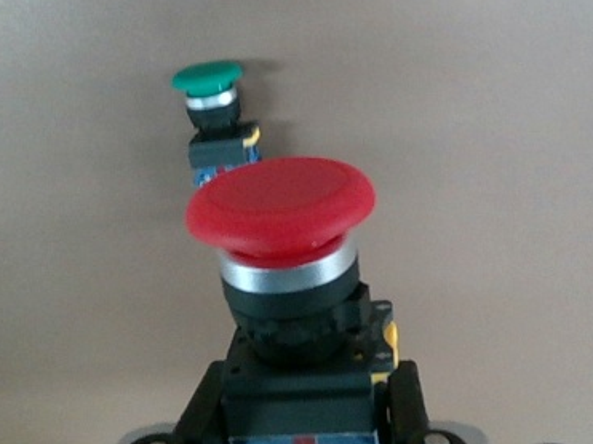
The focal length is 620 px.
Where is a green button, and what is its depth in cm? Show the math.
Location: (200, 80)
Opposite edges: (173, 84), (241, 74)
Size in pixels = sqrt((241 - 173)^2 + (84 - 74)^2) = 69 px
Physical size: about 3.7 cm
Distance from the camera = focal length * physical size / size in pixels = 620 * 3.7 / 69 = 33.2 cm
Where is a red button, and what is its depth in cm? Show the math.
Location: (278, 213)
Opposite edges: (190, 233), (374, 192)
Size in pixels = sqrt((374 - 190)^2 + (233 - 192)^2) = 189 px
Physical size: about 3.9 cm
Distance from the camera = focal length * physical size / size in pixels = 620 * 3.9 / 189 = 12.8 cm
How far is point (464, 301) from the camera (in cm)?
40.0
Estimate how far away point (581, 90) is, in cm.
34.6
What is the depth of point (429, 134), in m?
0.362
